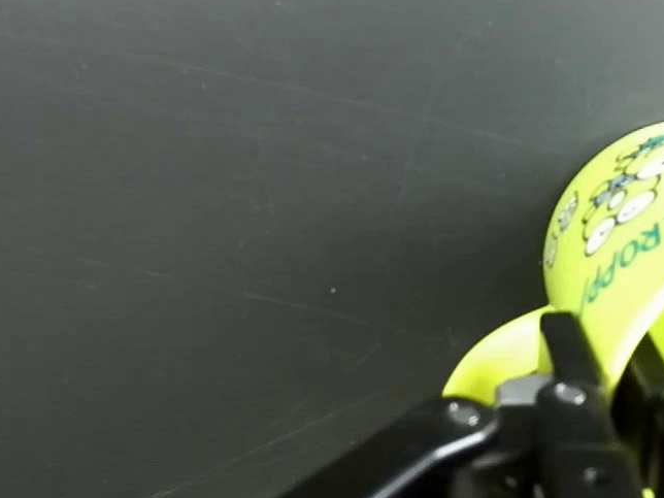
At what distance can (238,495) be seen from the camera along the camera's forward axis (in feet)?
0.903

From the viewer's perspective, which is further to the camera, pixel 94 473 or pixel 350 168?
pixel 94 473

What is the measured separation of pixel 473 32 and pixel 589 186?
5.4cm

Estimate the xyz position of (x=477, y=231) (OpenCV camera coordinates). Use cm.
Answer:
(4.5, -0.5, 22.9)

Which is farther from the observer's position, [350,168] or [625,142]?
[350,168]

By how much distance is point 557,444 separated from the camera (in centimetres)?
10.3

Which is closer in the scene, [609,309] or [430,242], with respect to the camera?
[609,309]

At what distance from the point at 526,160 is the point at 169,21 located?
10.7 centimetres

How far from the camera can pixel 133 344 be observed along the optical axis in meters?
0.260

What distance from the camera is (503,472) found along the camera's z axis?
0.383ft

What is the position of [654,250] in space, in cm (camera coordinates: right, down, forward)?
(6.4, 0.0, 14.3)

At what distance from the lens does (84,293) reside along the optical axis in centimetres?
25.6

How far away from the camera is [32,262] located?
0.254 meters

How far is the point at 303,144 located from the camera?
229mm

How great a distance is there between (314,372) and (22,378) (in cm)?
9.7

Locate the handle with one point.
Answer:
(497, 361)

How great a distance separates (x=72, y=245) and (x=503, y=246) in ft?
0.436

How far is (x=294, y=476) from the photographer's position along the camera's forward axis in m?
0.269
